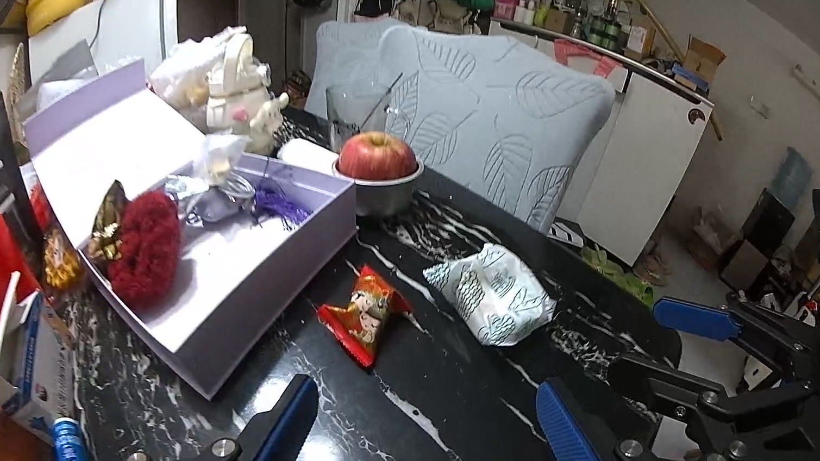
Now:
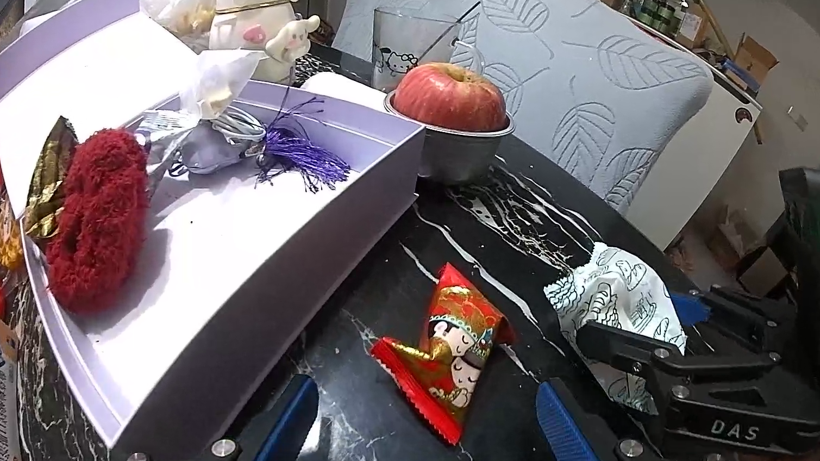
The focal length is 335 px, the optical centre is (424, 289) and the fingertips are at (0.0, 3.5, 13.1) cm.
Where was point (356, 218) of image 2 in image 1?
[312, 244]
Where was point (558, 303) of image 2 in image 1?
[433, 279]
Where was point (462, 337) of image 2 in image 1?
[366, 301]
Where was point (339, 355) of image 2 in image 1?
[304, 324]
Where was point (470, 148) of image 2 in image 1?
[388, 192]
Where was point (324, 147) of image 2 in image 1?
[294, 200]
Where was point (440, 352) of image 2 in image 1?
[352, 308]
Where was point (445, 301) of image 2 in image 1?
[360, 284]
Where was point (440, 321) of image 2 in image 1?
[355, 293]
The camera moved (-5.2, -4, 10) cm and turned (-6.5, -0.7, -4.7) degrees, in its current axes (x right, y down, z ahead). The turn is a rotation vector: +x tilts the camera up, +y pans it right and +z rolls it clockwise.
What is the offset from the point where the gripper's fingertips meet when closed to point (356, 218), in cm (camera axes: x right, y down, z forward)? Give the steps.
In image 1: (312, 244)
Lens distortion: too large to triangulate
Depth ≈ 15.9 cm
Right of the camera = (x − centre x) × depth ÷ focal length = (356 − 424) × 15.9 ÷ 335 = -3.2 cm
Down from the camera = (y − centre y) × depth ÷ focal length = (218 − 289) × 15.9 ÷ 335 = -3.4 cm
Offset = (right, down, depth) − fingertips = (-3.2, -3.4, 15.9) − (0.0, 3.5, 13.1) = (-3.2, -6.9, 2.8) cm
If I closed now, would that point be between the fingertips? no
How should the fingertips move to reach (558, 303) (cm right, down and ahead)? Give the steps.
In image 1: (433, 279)
Lens distortion: small
Corrected for the turn = (433, 279) rotated by (6.5, 0.7, 4.7) degrees = (440, 242)
Disparity in x = 440 − 558 = -118 px
Pixels from centre = 440 − 424 = 16 px
Depth = (focal length × move right − pixels from centre × move ahead) ÷ disparity = (335 × (-5.2) − 16 × 10) ÷ (-118) = (-1742 − 160) ÷ (-118) = -1902 ÷ (-118) = 16.1 cm
Right of the camera ≈ 6.9 cm
Down from the camera ≈ 0.7 cm
Offset = (right, down, depth) − fingertips = (6.9, 0.7, 16.1) − (0.0, 3.5, 13.1) = (6.9, -2.8, 3.0) cm
If I closed now, would that point be between the fingertips? no
